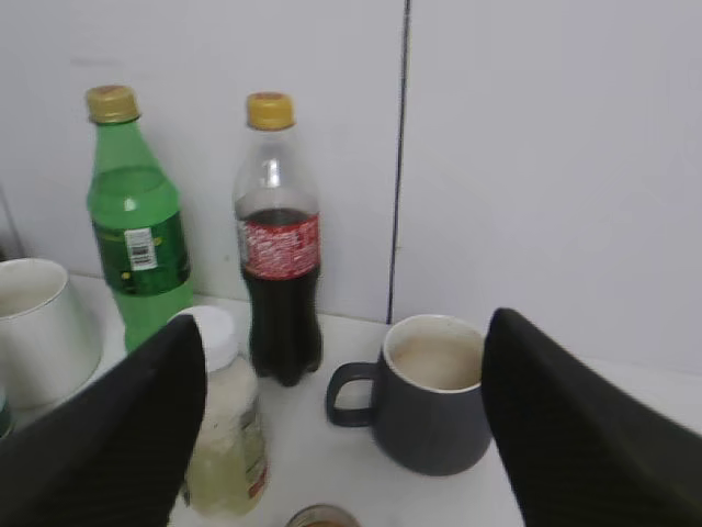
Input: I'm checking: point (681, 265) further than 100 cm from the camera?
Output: No.
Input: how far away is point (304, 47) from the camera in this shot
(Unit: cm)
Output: 39.7
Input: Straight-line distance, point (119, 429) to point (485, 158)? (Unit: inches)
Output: 14.5
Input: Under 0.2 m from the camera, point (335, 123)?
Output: No.
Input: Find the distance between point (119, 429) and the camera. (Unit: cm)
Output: 7.9
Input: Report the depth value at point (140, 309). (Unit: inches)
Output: 15.5
